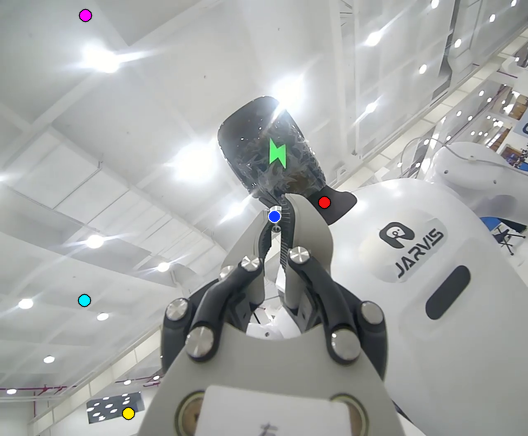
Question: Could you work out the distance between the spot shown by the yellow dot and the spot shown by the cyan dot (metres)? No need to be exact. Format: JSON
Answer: {"value_m": 3.1}

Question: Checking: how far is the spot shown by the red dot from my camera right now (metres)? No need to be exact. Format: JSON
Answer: {"value_m": 0.4}

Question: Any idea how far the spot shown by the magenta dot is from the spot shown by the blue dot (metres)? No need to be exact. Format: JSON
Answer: {"value_m": 3.2}

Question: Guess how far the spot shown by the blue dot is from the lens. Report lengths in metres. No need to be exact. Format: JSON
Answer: {"value_m": 0.1}

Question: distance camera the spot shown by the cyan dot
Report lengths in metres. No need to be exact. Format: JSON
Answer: {"value_m": 3.3}

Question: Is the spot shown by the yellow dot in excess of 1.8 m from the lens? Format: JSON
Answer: {"value": true}

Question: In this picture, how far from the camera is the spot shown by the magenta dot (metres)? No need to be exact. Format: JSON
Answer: {"value_m": 1.7}

